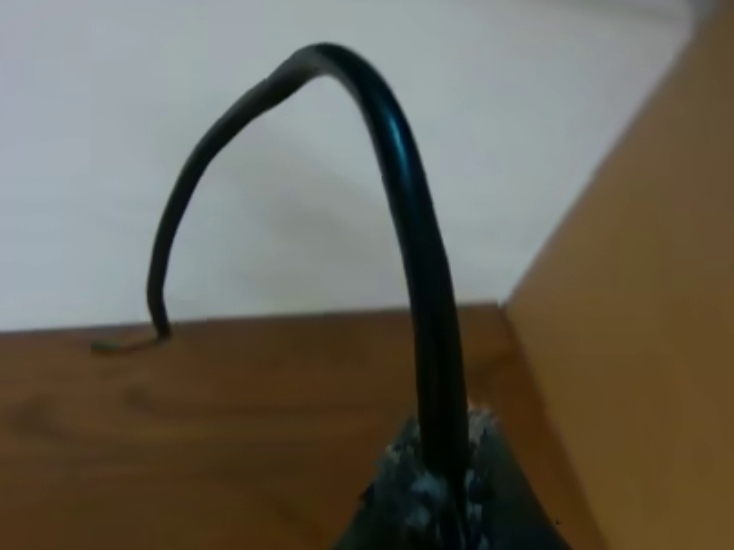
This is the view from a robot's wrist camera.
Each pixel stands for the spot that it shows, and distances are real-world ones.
distance from the point at (15, 180) to the point at (674, 416) - 517 millimetres
depth of the point at (126, 209) - 454 millimetres
more remote of the point at (420, 78) and the point at (533, 167) - the point at (533, 167)
lens-to-point at (674, 416) distance - 459 millimetres
